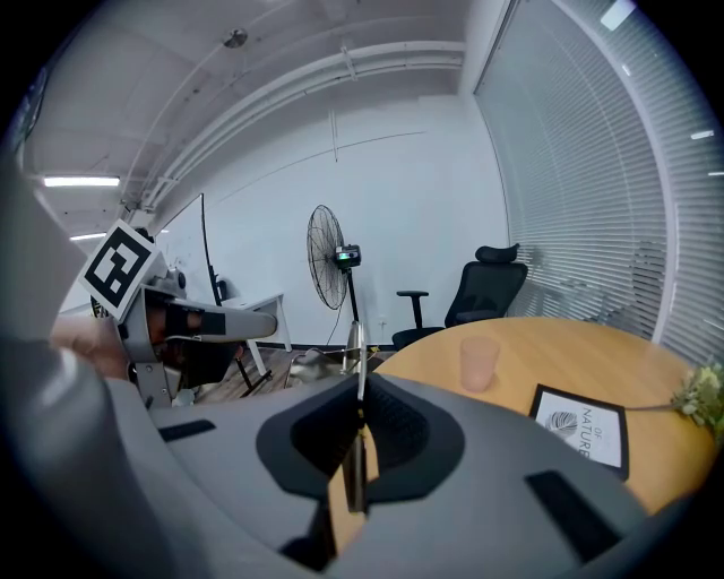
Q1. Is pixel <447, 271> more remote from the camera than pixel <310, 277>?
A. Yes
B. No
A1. B

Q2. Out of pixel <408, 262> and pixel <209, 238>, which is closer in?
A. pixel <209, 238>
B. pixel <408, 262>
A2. B

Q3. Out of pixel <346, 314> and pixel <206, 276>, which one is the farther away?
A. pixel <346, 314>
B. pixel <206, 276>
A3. A

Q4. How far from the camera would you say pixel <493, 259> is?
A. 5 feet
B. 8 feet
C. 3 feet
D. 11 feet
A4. C

